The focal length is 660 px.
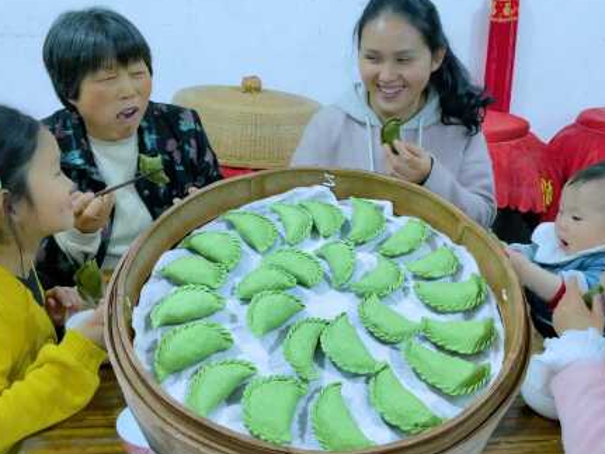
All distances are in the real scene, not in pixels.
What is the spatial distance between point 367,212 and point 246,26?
1833mm

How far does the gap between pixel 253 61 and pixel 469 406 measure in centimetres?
237

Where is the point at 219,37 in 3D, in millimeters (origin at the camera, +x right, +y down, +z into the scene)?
(-356, -816, 2826)

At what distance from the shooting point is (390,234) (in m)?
1.21

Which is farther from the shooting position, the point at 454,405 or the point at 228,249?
the point at 228,249

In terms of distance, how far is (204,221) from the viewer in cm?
120

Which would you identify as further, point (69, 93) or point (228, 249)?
point (69, 93)

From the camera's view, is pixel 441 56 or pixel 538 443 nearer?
pixel 538 443

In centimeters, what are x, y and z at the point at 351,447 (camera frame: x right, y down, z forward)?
(6, 25, 76)

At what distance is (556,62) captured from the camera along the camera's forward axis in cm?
296

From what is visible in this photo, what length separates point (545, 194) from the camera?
264 cm

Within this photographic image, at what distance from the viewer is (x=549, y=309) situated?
116 cm

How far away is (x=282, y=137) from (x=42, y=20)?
1.25m

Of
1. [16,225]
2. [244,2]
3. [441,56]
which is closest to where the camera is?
[16,225]

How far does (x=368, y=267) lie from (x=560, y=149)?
1.95 m

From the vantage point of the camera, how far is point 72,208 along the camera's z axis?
3.55 feet

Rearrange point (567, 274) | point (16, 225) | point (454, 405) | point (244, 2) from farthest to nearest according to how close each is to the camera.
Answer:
point (244, 2), point (567, 274), point (16, 225), point (454, 405)

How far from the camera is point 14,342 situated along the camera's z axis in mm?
968

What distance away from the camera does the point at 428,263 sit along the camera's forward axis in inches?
43.7

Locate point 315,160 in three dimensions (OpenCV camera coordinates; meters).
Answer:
(0.03, -0.16, 1.63)

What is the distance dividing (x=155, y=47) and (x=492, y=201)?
179 cm

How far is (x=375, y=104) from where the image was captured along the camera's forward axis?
5.17 feet

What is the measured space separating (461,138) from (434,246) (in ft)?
1.69
